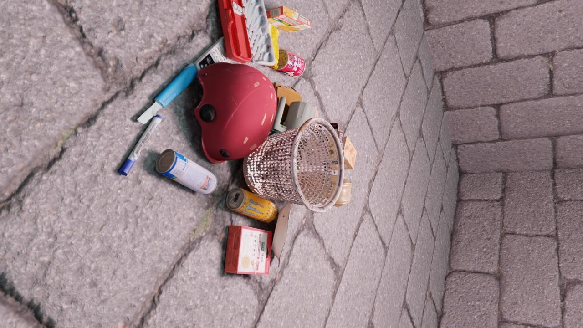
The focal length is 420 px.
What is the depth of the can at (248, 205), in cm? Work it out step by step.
Edges: (226, 195), (276, 215)
Physical size across the view ≈ 13.5 cm
Size in the image = sqrt((276 - 226)^2 + (215 - 195)^2) = 54 px
Depth = focal length * physical size / size in the image = 420 * 13.5 / 54 = 105.0 cm
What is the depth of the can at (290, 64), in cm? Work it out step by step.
Edges: (278, 59), (304, 69)
Physical size across the view ≈ 8.2 cm
Size in the image = sqrt((304 - 278)^2 + (69 - 59)^2) = 28 px
Depth = focal length * physical size / size in the image = 420 * 8.2 / 28 = 123.0 cm
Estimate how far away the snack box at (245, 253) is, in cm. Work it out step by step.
Edges: (248, 226), (248, 274)
Physical size across the view ≈ 11.9 cm
Size in the image = 274 - 226 = 48 px
Depth = focal length * physical size / size in the image = 420 * 11.9 / 48 = 104.1 cm
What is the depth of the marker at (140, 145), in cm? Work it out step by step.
Edges: (160, 115), (121, 174)
Physical size across the view ≈ 13.8 cm
Size in the image = sqrt((160 - 121)^2 + (174 - 115)^2) = 71 px
Depth = focal length * physical size / size in the image = 420 * 13.8 / 71 = 81.6 cm
